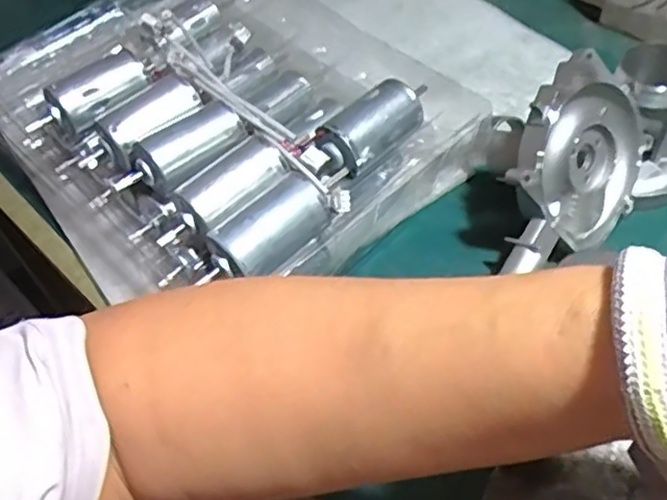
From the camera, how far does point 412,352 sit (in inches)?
7.02

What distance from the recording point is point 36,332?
0.754 ft

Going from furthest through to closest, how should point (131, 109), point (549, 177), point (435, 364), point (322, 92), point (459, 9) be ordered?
point (459, 9), point (322, 92), point (131, 109), point (549, 177), point (435, 364)

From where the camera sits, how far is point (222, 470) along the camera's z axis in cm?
21.6

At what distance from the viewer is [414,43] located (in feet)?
1.908

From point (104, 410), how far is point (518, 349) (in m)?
0.142

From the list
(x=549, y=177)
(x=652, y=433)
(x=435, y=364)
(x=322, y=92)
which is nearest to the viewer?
(x=652, y=433)

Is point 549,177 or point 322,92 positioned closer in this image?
point 549,177

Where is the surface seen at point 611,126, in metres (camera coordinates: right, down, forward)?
(0.191, -0.085, 0.435)

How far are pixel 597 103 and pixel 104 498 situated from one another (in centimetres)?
37.6

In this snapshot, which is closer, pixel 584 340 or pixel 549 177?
pixel 584 340

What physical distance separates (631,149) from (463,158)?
117mm

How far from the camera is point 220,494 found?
0.753ft

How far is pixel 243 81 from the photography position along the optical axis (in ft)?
1.685

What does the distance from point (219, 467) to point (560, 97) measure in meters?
0.302

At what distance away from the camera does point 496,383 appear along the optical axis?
0.165 m

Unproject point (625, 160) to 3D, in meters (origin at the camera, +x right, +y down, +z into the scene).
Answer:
(0.205, -0.062, 0.444)

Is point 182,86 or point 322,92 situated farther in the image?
point 322,92

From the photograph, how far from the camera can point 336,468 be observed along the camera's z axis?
206 millimetres

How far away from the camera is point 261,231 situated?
0.376 metres

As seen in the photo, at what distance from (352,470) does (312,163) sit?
0.807 ft

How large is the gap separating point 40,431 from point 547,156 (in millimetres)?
327

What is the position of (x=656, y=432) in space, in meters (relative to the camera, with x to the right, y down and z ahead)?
(0.074, 0.042, 0.146)
